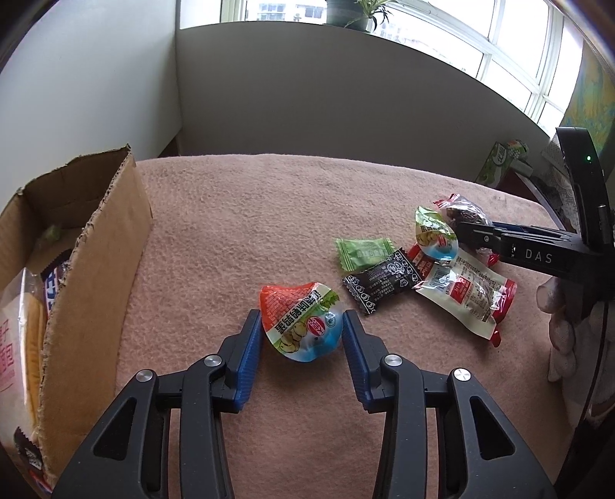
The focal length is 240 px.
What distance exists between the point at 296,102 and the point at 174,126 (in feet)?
1.15

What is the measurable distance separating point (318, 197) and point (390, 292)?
0.334 ft

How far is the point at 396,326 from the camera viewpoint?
133mm

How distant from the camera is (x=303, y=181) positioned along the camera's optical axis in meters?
0.21

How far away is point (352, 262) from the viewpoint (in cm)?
15.4

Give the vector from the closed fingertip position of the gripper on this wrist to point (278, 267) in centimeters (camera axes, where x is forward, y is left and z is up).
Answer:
(1.8, 1.5, 2.7)

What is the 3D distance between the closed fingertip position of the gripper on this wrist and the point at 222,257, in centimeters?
6.4

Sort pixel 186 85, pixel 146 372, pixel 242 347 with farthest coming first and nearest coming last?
pixel 186 85, pixel 242 347, pixel 146 372

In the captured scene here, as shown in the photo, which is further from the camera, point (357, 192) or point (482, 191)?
point (482, 191)

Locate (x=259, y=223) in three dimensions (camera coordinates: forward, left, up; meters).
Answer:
(0.170, 0.032, 0.023)

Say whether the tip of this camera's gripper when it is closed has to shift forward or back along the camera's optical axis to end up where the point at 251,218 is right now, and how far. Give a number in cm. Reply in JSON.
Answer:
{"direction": "forward", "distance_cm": 4.1}

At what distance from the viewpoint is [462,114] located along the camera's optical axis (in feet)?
1.82

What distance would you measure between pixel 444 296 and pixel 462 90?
2.546 ft

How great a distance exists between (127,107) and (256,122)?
14.97 inches

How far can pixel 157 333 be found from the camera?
110 millimetres

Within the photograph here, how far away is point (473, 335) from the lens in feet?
0.43

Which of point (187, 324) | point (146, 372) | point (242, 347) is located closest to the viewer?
point (146, 372)

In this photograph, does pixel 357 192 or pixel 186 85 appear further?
pixel 186 85

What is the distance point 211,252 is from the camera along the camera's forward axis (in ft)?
0.49

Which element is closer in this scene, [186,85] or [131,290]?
[131,290]

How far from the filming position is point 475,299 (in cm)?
13.3

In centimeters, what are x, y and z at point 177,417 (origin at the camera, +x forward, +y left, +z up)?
(8.5, 6.3, -8.1)

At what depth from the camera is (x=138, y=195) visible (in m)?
0.13

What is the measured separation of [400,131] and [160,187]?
71.0 centimetres

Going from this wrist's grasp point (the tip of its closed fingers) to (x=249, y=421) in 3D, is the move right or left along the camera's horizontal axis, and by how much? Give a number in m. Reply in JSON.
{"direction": "left", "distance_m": 0.025}

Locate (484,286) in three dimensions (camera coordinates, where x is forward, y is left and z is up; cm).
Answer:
(14.3, -14.1, -2.4)

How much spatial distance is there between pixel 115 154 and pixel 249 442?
19.1 cm
